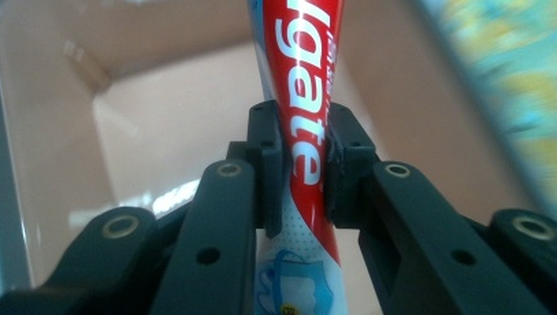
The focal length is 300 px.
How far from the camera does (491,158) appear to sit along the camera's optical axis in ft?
0.44

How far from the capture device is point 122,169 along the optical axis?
18.3 cm

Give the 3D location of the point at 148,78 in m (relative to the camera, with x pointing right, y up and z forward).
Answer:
(-0.088, 0.053, 0.198)

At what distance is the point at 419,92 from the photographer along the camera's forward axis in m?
0.16

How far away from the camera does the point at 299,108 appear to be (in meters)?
0.09

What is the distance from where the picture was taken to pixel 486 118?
0.13 m

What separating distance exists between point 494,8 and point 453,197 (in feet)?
0.61

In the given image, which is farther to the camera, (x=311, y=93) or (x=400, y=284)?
(x=311, y=93)

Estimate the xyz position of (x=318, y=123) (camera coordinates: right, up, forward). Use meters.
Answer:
(0.012, 0.010, 0.089)

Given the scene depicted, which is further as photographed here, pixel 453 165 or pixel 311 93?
pixel 453 165

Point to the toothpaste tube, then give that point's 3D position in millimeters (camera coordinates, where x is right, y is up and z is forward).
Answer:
(301,128), at (7, 9, 88)

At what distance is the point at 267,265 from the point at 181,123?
12.9 centimetres

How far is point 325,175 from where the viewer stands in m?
0.09

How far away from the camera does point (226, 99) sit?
20.2 centimetres

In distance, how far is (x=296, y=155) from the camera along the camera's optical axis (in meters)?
0.09

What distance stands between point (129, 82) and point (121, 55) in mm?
18

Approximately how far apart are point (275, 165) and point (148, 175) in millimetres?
130
